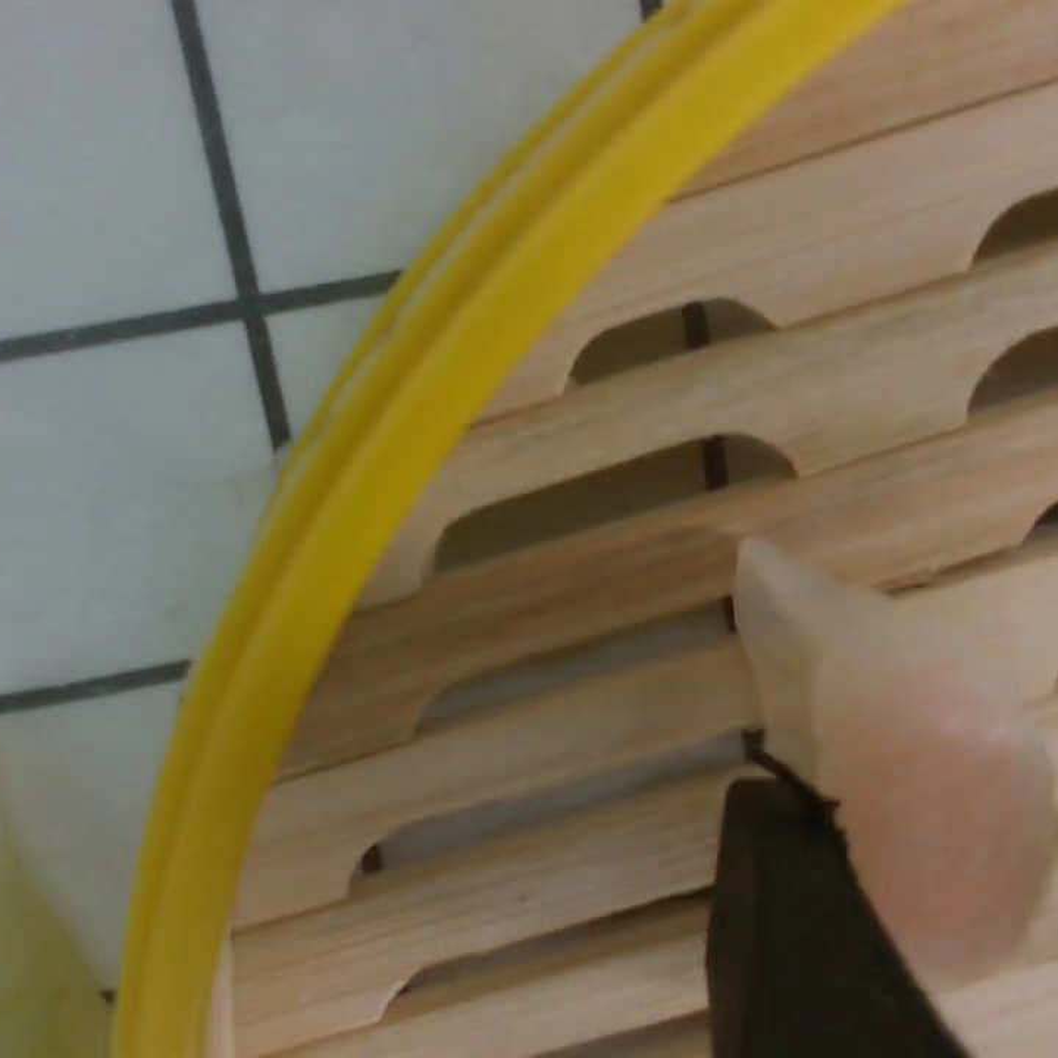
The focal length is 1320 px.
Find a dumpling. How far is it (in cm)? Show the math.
Location: (917, 800)
Endpoints: (799, 560), (1034, 918)
Span in the image = sqrt((1034 - 799)^2 + (918 - 560)^2) = 428 px
Actual span ≈ 3.6 cm
Distance from the camera = focal length * actual span / span in the image = 1320 * 3.6 / 428 = 11.1 cm
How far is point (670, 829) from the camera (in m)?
0.135
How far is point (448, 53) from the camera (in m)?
0.141
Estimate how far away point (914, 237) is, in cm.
11.9
